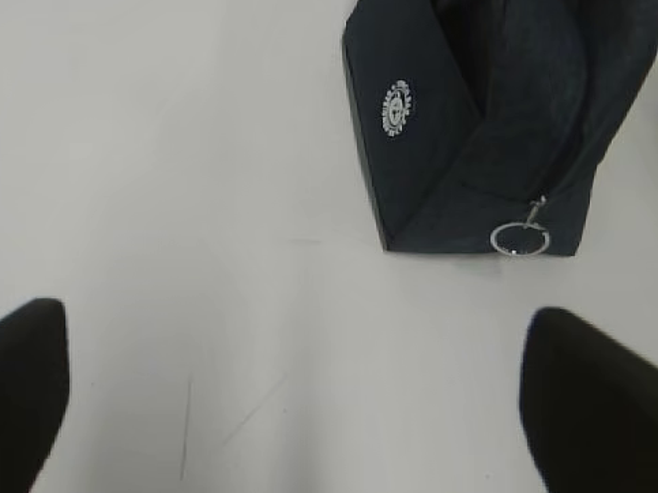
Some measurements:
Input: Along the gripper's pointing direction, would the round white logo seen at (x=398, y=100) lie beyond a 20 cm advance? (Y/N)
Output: Y
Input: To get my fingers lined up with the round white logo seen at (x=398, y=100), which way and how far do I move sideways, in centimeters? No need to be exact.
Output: It comes to 6 cm right.
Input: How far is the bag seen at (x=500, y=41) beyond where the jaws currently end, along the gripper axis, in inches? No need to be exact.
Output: Approximately 8 in.
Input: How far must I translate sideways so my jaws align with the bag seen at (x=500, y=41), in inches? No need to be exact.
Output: Close to 4 in right.
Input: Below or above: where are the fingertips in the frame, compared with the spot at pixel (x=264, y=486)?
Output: In the frame, the fingertips are above the spot at pixel (x=264, y=486).
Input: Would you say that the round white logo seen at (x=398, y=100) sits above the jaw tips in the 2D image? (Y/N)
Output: Y.
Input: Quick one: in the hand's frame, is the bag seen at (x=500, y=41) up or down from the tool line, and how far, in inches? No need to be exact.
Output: Go 1 in up.
